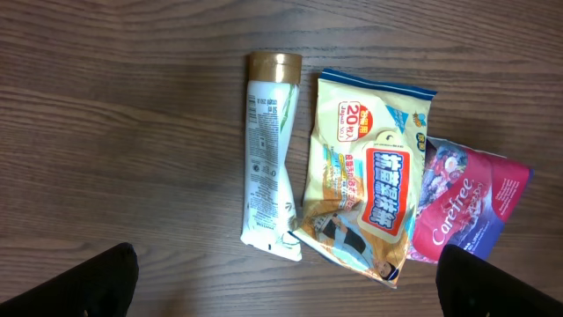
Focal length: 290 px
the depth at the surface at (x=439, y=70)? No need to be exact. About 31 cm.
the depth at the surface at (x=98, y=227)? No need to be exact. About 32 cm.
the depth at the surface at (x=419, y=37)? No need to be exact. About 29 cm.
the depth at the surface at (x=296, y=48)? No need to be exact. About 29 cm.
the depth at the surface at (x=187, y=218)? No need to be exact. About 33 cm.
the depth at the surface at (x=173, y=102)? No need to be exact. About 29 cm.
